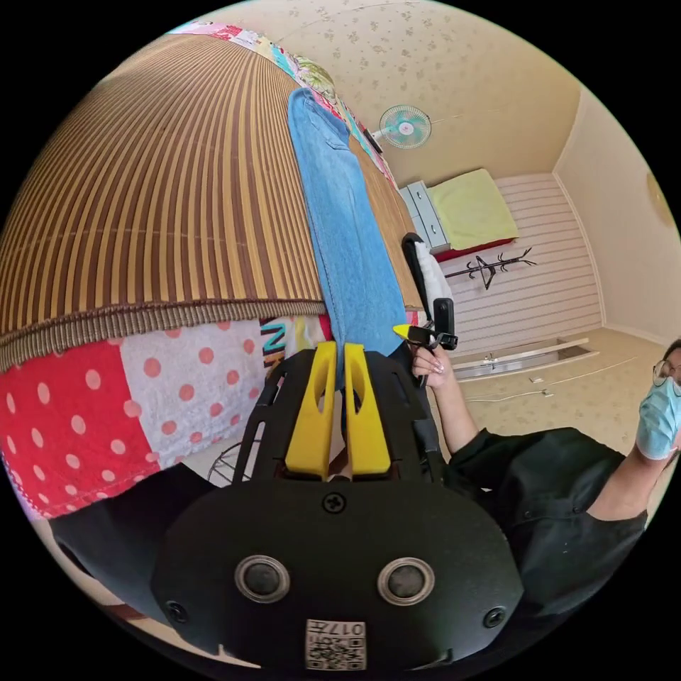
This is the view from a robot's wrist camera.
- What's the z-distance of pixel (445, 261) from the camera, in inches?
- 97.3 in
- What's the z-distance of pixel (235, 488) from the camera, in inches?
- 1.9 in
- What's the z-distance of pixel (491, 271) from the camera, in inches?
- 83.7 in
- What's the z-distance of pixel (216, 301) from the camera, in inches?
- 4.5 in
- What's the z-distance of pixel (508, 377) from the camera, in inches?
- 63.1 in
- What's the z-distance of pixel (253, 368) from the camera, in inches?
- 5.9 in
